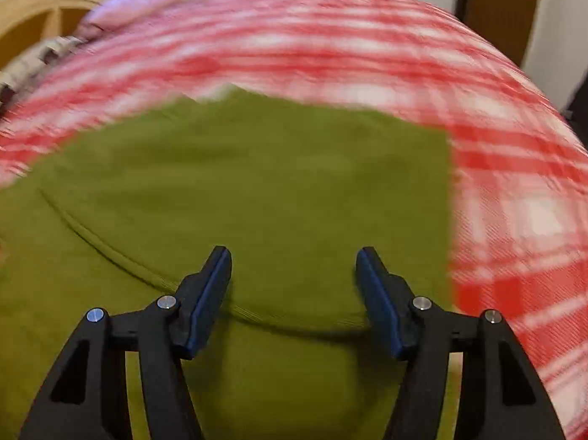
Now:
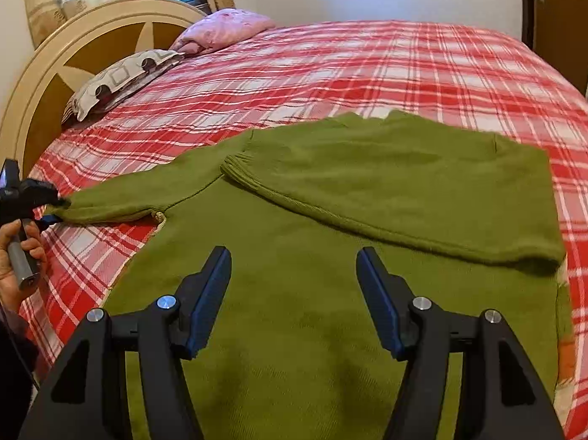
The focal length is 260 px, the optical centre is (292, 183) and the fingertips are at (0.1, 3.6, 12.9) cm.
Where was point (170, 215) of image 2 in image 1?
[6, 239]
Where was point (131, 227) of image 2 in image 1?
out of view
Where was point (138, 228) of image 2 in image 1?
out of view
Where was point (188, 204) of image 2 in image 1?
[16, 227]
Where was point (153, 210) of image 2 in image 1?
out of view
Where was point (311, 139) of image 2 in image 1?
[121, 139]
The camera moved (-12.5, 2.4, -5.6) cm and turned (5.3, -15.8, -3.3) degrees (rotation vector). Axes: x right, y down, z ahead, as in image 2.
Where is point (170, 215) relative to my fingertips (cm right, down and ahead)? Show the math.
In image 1: (6, 239)
Lens distortion: too large to triangulate
Depth ≈ 26.0 cm
Right of the camera ≈ -13.3 cm
Down from the camera ≈ 3.5 cm
From the fingertips = (right, down, depth) − fingertips = (-13.3, 3.5, 26.0) − (0.1, 3.6, 12.9) = (-13.4, -0.1, 13.1) cm
Is that point where the fingertips would close? no
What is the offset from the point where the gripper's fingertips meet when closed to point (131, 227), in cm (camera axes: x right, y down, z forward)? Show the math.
In image 1: out of view, so can't triangulate
Depth ≈ 27.2 cm
Right of the camera ≈ -19.8 cm
Down from the camera ≈ 5.4 cm
From the fingertips = (right, down, depth) − fingertips = (-19.8, 5.4, 27.2) − (0.1, 3.6, 12.9) = (-19.9, 1.8, 14.3) cm
Is that point where the fingertips would close? no
